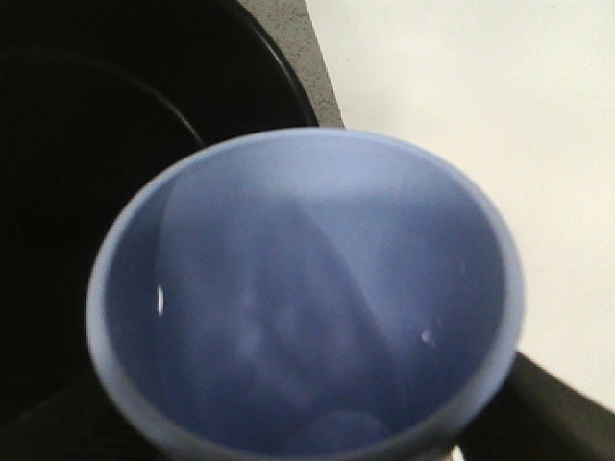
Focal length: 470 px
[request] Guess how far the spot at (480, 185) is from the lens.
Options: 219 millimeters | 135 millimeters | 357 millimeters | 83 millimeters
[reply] 357 millimeters
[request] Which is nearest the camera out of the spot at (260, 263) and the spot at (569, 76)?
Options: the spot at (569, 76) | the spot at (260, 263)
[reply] the spot at (260, 263)
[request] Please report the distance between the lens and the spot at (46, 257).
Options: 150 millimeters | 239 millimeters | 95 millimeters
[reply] 239 millimeters
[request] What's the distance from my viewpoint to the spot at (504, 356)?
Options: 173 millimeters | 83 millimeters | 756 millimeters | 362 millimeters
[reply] 83 millimeters
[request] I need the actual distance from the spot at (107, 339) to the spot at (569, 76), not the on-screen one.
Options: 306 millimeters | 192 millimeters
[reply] 306 millimeters
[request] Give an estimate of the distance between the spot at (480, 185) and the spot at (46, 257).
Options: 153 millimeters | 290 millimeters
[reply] 290 millimeters
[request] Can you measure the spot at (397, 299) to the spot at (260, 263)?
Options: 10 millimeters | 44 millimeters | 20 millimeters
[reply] 44 millimeters
